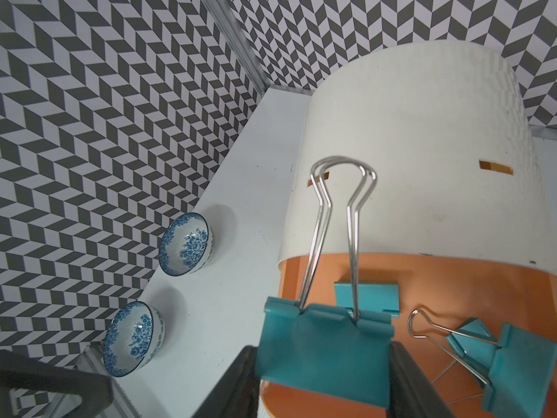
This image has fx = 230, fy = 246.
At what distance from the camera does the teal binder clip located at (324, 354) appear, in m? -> ~0.076 metres
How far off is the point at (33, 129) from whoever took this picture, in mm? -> ~414 millimetres
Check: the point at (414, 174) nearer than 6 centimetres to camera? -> nope
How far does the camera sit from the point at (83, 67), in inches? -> ~16.9 inches
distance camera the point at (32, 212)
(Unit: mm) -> ~443 millimetres
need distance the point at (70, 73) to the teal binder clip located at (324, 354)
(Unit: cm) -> ~55.4 centimetres
